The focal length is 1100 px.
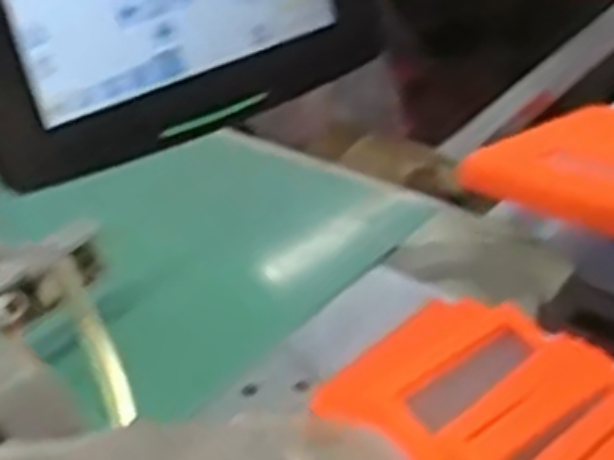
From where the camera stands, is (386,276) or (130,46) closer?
(130,46)

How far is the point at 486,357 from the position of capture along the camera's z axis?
0.58 metres

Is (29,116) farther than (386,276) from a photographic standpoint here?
No

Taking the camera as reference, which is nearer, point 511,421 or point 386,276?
point 511,421

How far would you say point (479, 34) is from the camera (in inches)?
73.97

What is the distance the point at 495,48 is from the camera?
1.90 m

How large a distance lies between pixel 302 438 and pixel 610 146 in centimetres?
60.5

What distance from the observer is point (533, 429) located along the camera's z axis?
52.5 cm

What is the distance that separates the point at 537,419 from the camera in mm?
530

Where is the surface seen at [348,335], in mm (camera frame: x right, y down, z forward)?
(26, 66, 696)

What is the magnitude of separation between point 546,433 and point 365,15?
8.79 inches

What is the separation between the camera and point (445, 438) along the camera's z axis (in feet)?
1.73

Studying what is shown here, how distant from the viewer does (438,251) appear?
849 mm

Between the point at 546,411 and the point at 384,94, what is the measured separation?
909 millimetres

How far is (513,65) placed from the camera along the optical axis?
1929 millimetres

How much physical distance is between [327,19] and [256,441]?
303 millimetres

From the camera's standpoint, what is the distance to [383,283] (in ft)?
2.23

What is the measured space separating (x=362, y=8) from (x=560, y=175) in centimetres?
28.6

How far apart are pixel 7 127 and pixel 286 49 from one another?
0.457 ft

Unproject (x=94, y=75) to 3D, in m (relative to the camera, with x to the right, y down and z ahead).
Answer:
(-0.095, -0.069, 0.494)

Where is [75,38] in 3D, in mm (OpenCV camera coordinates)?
(-102, -84, 485)
